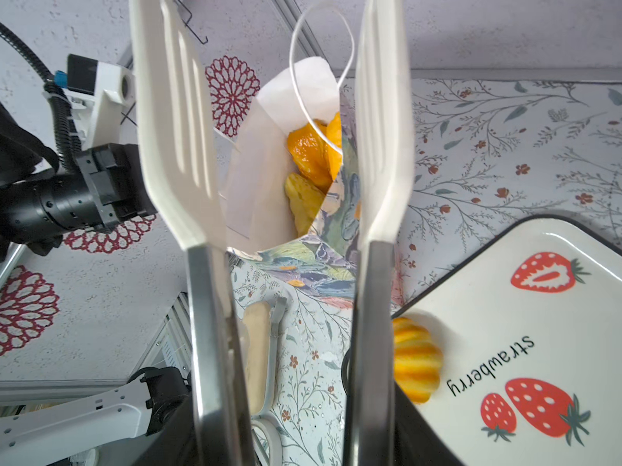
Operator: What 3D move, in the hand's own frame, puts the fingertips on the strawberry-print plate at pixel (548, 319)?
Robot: Move 287 mm to the right, 134 mm down and 155 mm forward.
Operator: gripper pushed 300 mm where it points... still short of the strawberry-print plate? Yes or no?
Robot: no
